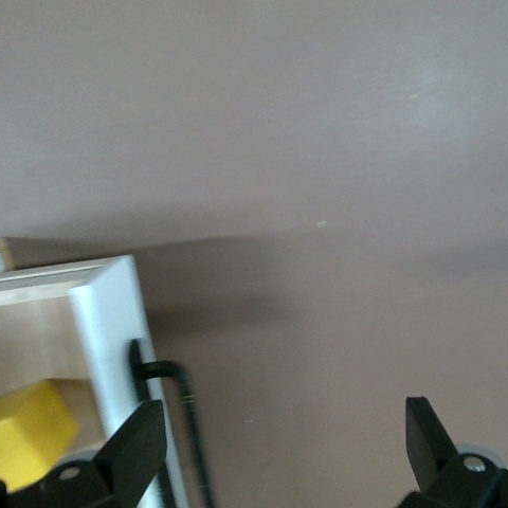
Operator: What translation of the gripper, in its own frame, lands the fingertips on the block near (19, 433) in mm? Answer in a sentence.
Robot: In the end effector's own frame, reaching the block near (19, 433) takes a move of 183 mm left, 71 mm down and 101 mm forward.
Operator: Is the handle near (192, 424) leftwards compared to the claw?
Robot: Yes
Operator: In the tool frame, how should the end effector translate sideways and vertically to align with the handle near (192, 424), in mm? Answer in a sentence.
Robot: To line the gripper up with the handle near (192, 424) in its own frame, it should move 77 mm left and 81 mm down.
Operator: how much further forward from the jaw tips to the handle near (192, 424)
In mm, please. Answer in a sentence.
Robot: Projected onto the approach axis, the distance from the fingertips to the handle near (192, 424) comes to 129 mm.
